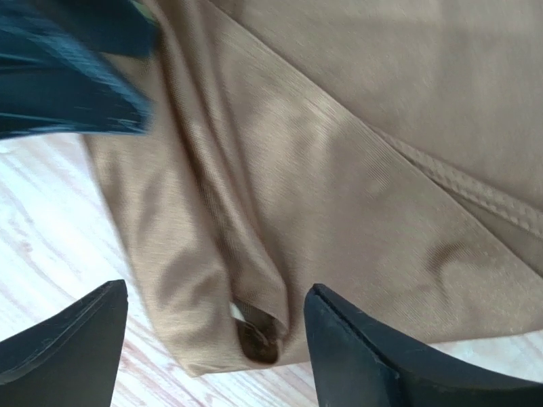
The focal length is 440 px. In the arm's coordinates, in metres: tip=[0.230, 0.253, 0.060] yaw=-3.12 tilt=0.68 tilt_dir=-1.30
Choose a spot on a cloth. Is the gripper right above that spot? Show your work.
Cloth: pixel (393, 152)
Spot straight below the gripper: (235, 257)
Error right in the picture ≈ 0.063 m
Error up in the picture ≈ 0.045 m
Picture right, in the arm's axes = (cos(yaw), sin(yaw)) = (cos(-3.12), sin(-3.12)) = (-1.000, -0.022)
Picture up, in the arm's axes = (-sin(yaw), cos(yaw)) = (0.022, -1.000)
Move = error right × picture right + error up × picture up = 0.063 × (-1.000, -0.022) + 0.045 × (0.022, -1.000) = (-0.062, -0.046) m
New position = tip + move = (0.230, 0.253) + (-0.062, -0.046) = (0.168, 0.207) m
Length of the move = √((-0.062)² + (-0.046)²) = 0.077 m
Lined up (within 0.02 m)? 0.077 ≥ 0.02, so no
